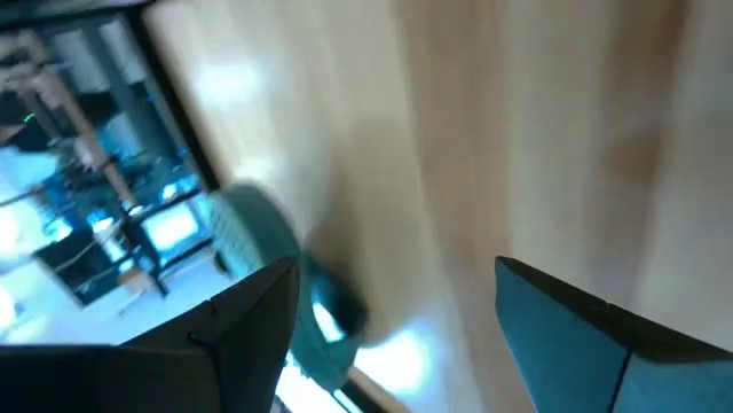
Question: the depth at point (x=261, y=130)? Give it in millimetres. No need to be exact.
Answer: 299

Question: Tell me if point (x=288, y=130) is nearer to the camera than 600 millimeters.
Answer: yes

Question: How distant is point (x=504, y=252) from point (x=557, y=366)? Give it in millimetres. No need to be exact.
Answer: 91

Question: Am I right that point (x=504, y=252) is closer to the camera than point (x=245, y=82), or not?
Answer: yes

